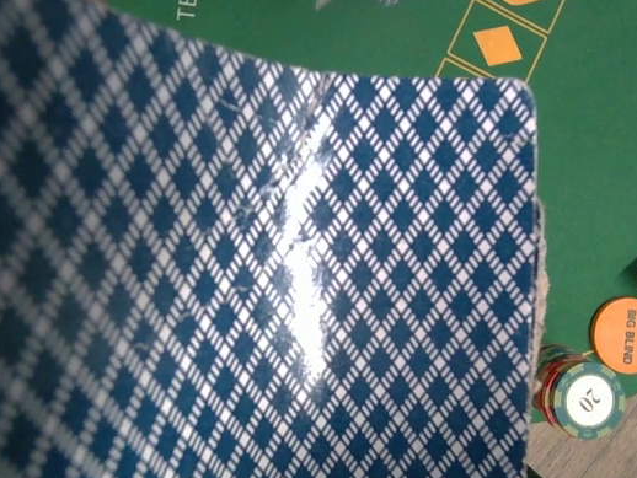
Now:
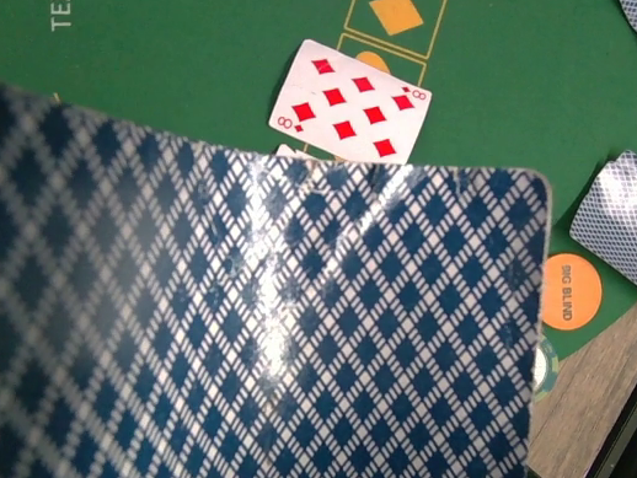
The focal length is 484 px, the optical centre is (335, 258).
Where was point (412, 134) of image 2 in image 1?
hidden
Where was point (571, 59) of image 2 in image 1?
out of view
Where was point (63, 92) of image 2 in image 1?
hidden
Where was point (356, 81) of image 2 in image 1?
hidden
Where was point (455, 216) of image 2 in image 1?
moved
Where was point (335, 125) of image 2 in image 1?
hidden
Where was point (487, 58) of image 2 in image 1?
[578, 100]
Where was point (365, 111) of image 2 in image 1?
hidden
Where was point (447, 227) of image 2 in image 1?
moved
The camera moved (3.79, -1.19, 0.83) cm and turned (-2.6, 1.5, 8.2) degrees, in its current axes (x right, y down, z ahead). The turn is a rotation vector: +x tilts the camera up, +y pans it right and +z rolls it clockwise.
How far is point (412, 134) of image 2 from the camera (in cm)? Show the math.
In image 1: hidden, so can't triangulate
Estimated depth: about 29.2 cm
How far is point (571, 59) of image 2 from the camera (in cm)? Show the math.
In image 1: out of view, so can't triangulate
Estimated depth: about 31.0 cm
